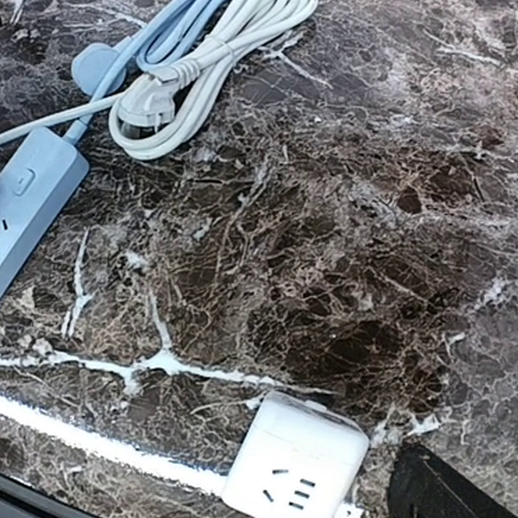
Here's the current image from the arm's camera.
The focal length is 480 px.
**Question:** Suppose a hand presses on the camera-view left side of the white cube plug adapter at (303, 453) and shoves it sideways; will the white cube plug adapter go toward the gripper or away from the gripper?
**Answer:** Away from the gripper.

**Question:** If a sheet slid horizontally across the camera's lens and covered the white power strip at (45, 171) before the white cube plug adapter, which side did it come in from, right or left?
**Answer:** Left.

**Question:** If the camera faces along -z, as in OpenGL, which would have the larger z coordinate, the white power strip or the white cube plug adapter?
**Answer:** The white cube plug adapter.

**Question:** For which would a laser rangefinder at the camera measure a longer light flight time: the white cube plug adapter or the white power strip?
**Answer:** The white power strip.

